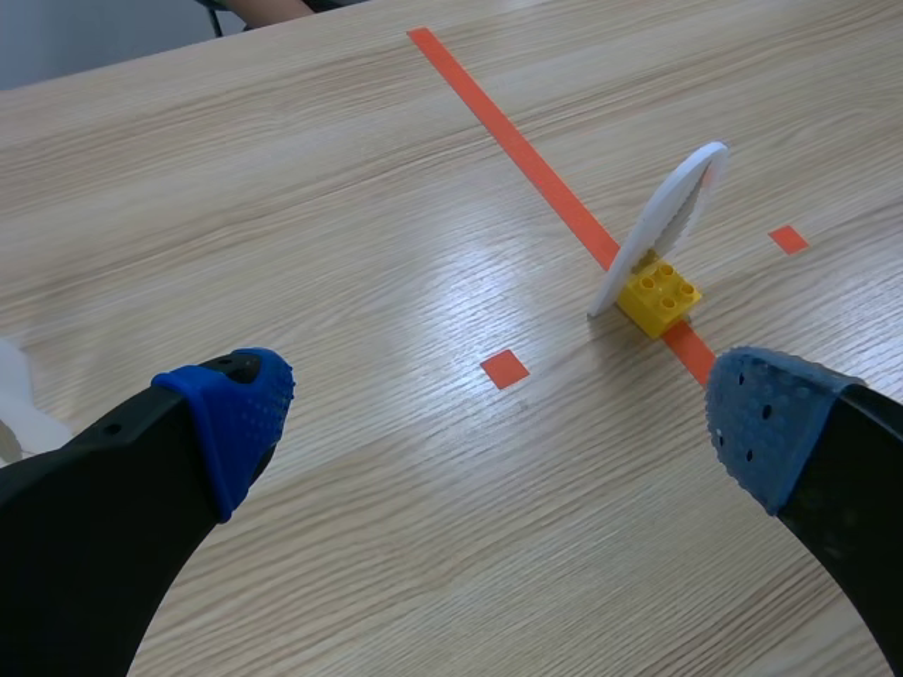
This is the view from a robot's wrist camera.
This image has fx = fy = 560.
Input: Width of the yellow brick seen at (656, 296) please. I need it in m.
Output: ~0.035m.
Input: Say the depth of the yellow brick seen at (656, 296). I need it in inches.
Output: ~12.0in.
